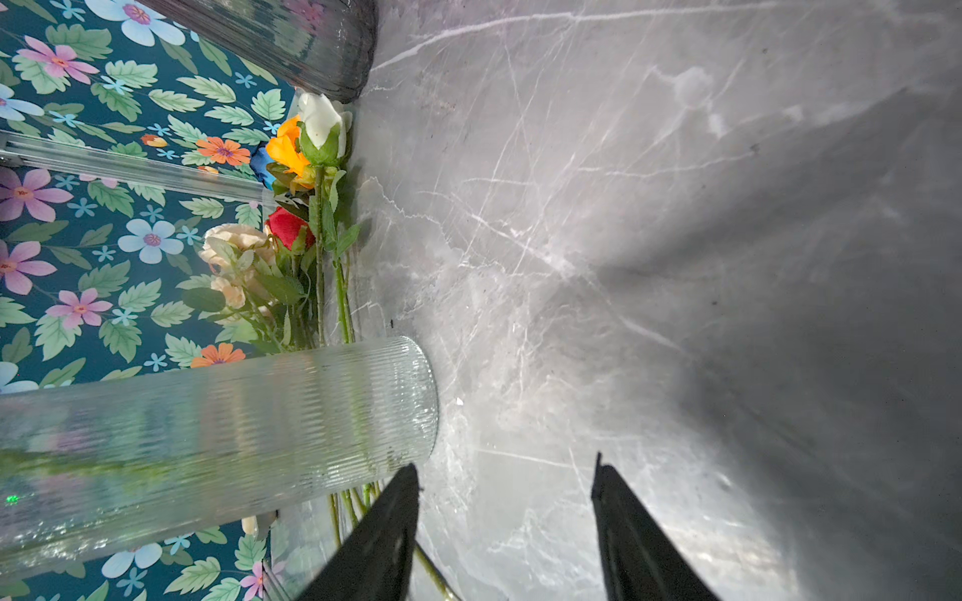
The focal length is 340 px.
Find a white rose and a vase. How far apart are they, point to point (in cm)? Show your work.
White rose: at (322, 113), depth ≈ 31.6 cm
Vase: at (135, 462), depth ≈ 14.4 cm
Offset across the image ≈ 22.5 cm
Depth offset = 31.6 - 14.4 = 17.2 cm
Straight-line distance = sqrt(offset across the image^2 + depth offset^2) = sqrt(22.5^2 + 17.2^2) = 28.3 cm
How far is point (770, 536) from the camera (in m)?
0.093
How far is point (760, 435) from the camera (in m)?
0.096
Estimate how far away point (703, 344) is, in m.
0.107
